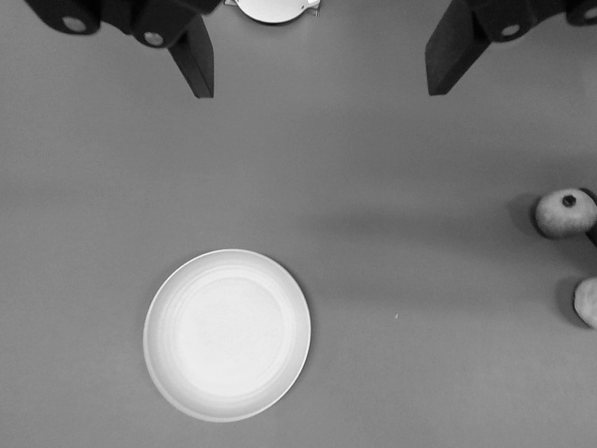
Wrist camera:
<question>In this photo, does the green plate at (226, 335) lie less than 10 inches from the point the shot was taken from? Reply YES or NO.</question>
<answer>NO.</answer>
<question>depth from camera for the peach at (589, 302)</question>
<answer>20.1 inches.</answer>
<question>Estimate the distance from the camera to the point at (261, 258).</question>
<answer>20.7 inches.</answer>
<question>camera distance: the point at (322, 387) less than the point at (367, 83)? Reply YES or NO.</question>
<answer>YES.</answer>
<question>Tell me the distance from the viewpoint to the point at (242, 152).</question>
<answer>23.5 inches.</answer>
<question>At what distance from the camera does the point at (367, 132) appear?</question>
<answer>24.4 inches.</answer>
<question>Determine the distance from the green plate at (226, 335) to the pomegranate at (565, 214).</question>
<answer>20.5 inches.</answer>
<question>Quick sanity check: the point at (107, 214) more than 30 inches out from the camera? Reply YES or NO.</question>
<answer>NO.</answer>
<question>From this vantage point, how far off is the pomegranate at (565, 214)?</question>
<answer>20.6 inches.</answer>
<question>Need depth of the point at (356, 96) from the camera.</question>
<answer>25.2 inches.</answer>
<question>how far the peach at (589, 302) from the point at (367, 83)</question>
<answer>19.2 inches.</answer>
